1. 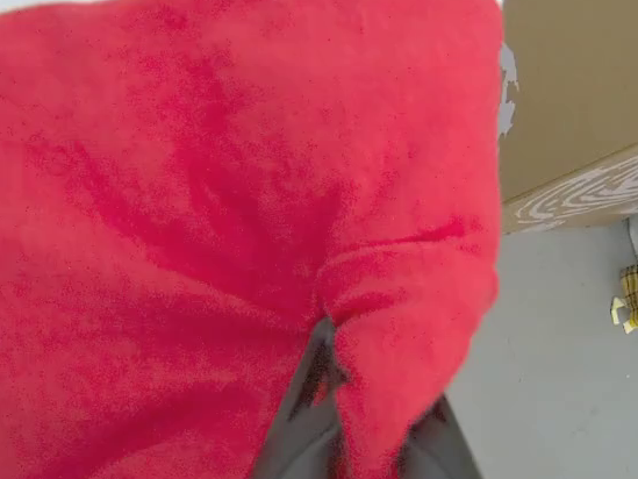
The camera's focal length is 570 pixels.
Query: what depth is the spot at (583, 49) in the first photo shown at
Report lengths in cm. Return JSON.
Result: {"estimate_cm": 60.7}
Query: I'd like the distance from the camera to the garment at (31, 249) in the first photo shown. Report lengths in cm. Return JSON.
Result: {"estimate_cm": 10.5}
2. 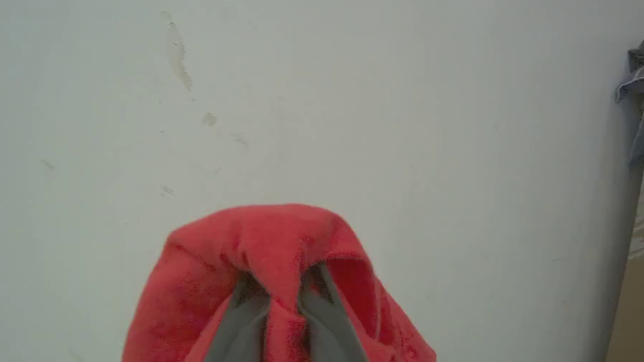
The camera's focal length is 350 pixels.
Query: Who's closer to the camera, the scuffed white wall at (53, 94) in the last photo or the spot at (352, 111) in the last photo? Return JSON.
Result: {"estimate": "scuffed white wall at (53, 94) in the last photo"}
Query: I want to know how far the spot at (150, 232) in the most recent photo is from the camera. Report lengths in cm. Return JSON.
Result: {"estimate_cm": 40.4}
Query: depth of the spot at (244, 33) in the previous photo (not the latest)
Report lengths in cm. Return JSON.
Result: {"estimate_cm": 9.7}
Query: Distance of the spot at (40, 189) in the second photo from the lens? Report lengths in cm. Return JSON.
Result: {"estimate_cm": 35.5}
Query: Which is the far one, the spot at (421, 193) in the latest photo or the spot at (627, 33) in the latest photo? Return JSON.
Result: {"estimate": "spot at (627, 33) in the latest photo"}
